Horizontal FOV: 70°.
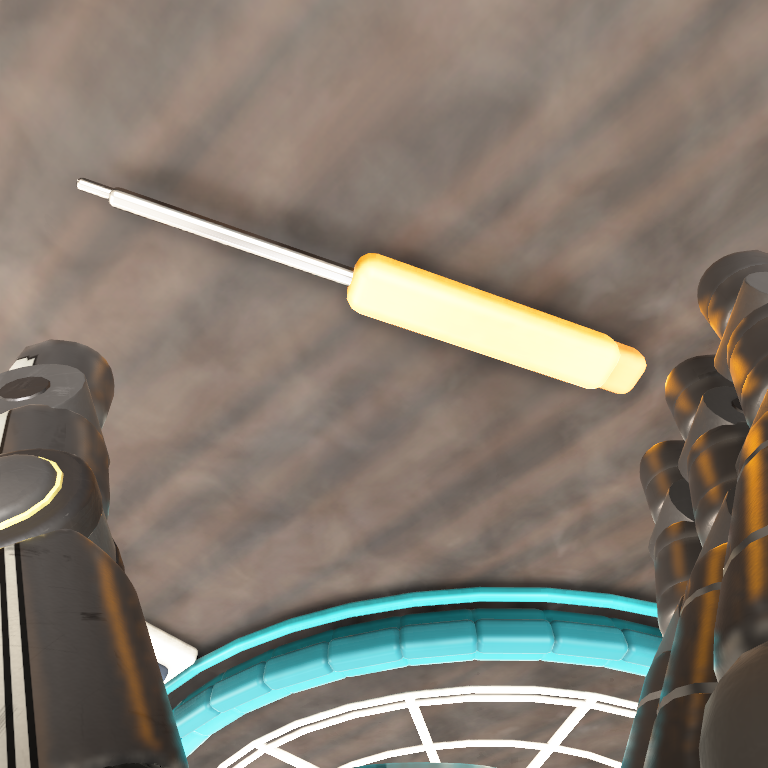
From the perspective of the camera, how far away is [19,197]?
9.12 inches

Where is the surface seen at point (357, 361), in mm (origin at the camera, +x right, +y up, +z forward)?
(-13, 11, 272)

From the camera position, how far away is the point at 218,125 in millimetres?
218

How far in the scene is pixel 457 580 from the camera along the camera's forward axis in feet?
1.17

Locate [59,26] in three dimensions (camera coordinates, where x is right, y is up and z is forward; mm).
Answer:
(-119, 132, 201)

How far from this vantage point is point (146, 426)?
0.958 feet

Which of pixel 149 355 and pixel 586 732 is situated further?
pixel 586 732

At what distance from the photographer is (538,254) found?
245 mm

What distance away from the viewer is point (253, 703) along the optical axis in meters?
0.38

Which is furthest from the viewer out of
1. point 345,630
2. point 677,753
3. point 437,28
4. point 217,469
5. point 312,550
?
point 345,630

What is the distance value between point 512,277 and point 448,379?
2.37 inches

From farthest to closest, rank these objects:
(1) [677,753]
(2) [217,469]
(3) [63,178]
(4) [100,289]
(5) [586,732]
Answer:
1. (5) [586,732]
2. (2) [217,469]
3. (4) [100,289]
4. (3) [63,178]
5. (1) [677,753]

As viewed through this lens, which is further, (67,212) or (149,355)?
(149,355)

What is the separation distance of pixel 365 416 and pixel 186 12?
0.617 feet

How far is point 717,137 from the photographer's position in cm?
22.1

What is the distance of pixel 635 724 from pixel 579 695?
319 mm

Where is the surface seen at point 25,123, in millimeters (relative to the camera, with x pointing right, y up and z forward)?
(-143, 104, 217)

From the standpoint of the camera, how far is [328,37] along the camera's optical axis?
0.20m

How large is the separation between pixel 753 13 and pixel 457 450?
22.1cm

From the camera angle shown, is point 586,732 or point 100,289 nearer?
point 100,289

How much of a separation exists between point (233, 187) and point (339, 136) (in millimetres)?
50

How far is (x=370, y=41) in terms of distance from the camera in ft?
0.67

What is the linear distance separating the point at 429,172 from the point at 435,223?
2.1cm
